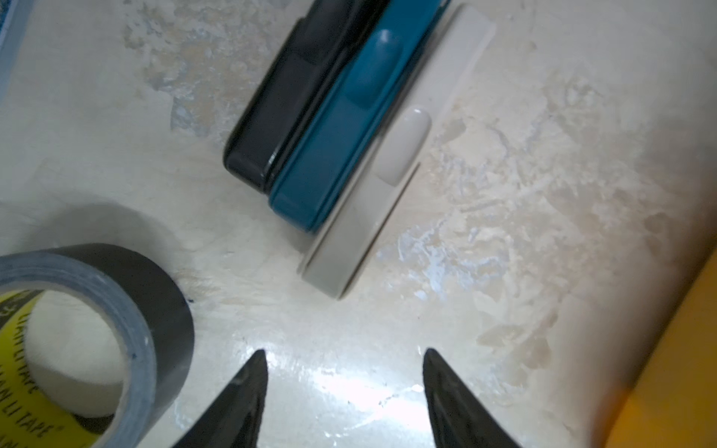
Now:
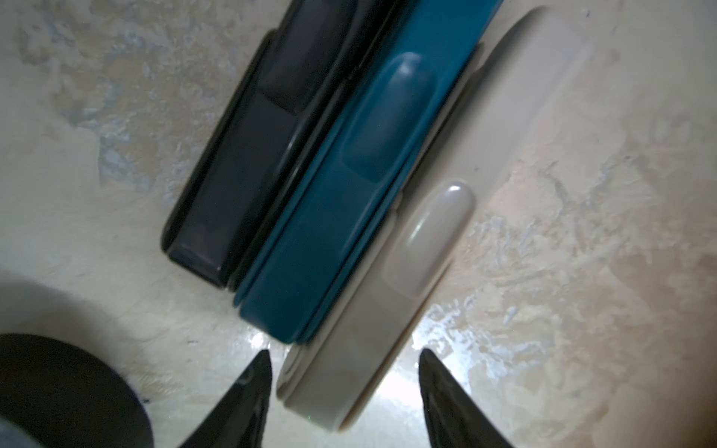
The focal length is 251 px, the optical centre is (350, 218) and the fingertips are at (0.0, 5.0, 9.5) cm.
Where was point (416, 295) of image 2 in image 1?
[394, 186]
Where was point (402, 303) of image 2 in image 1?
[385, 192]
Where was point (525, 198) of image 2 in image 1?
[478, 145]
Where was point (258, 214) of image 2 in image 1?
[287, 135]
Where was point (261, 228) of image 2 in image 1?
[289, 144]
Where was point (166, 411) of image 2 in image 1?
[206, 310]
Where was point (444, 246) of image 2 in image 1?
[413, 153]
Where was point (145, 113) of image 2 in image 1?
[206, 81]
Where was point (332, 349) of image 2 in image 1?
[336, 231]
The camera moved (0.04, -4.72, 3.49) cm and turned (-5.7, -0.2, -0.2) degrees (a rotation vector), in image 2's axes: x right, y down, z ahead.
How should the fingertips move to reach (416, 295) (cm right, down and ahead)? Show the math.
In image 1: (394, 186)
Lens distortion: small
With the camera's turn undone = (394, 186) rotated by (5.7, 0.2, 0.2) degrees = (396, 160)
Parallax in y = 160 − 295 = -135 px
Pixels from centre = 160 − 218 = -58 px
Depth = (focal length × move down − pixels from centre × move ahead) / parallax = (251 × (-4.72) − (-58) × 3.49) / (-135) = (-1184.72 − (-202.42)) / (-135) = -982.3 / (-135) = 7.3 cm
Right of the camera = (x − centre x) × depth / focal length = (416 − 350) × 7.3 / 251 = 1.9 cm
Down from the camera = (y − centre y) × depth / focal length = (295 − 218) × 7.3 / 251 = 2.2 cm
Offset = (right, down, depth) − fingertips = (1.9, 2.2, 7.3) − (0.0, 5.0, 9.5) = (1.9, -2.8, -2.2) cm
If I closed now, would that point be between the fingertips? no
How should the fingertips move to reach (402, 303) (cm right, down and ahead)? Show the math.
In image 1: (385, 192)
Lens distortion: small
With the camera's turn undone = (385, 192) rotated by (5.7, 0.2, 0.2) degrees = (387, 167)
Parallax in y = 167 − 303 = -136 px
Pixels from centre = 167 − 218 = -51 px
Depth = (focal length × move down − pixels from centre × move ahead) / parallax = (251 × (-4.72) − (-51) × 3.49) / (-136) = (-1184.72 − (-177.99)) / (-136) = -1006.73 / (-136) = 7.4 cm
Right of the camera ≈ 1.5 cm
Down from the camera ≈ 2.3 cm
Offset = (right, down, depth) − fingertips = (1.5, 2.3, 7.4) − (0.0, 5.0, 9.5) = (1.5, -2.7, -2.1) cm
If I closed now, would that point be between the fingertips? no
